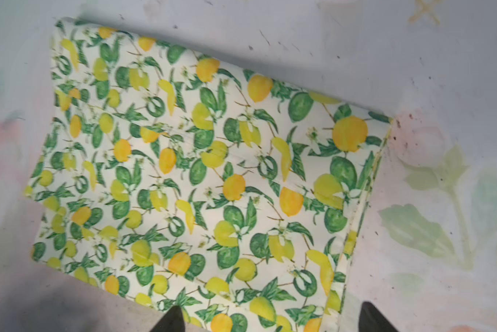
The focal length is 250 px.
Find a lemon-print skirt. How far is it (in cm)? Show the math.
Pixel: (202, 179)
Edge pixels: (156, 309), (237, 66)
Apparent span = sqrt((237 - 156)^2 + (309 - 66)^2) = 256 px
Physical span: about 22.5 cm
Depth = focal length * physical span / apparent span = 250 * 22.5 / 256 = 22.0 cm
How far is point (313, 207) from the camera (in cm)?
19.3
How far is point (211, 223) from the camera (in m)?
0.225
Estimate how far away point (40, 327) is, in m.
0.313
